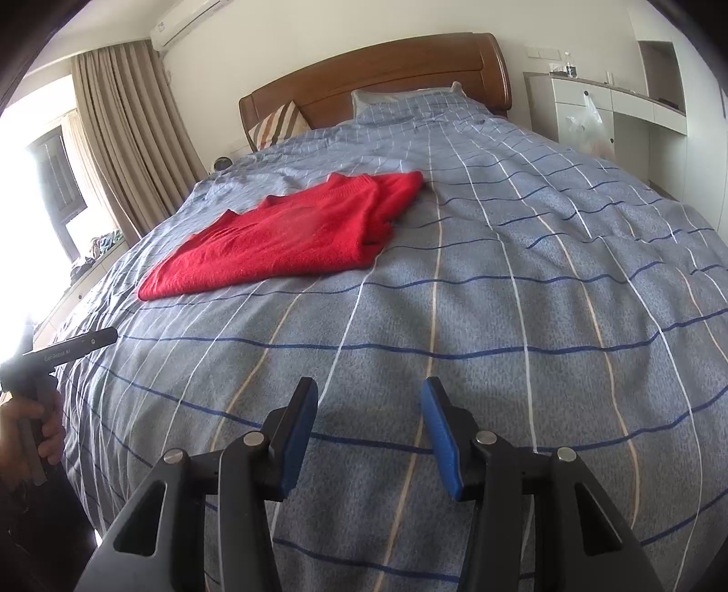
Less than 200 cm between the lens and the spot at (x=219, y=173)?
Yes

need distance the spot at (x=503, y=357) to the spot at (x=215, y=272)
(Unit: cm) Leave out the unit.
26.1

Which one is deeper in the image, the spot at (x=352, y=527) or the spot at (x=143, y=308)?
spot at (x=143, y=308)

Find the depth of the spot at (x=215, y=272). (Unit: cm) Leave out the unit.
25.1

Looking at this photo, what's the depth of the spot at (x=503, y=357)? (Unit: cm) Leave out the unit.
11.9

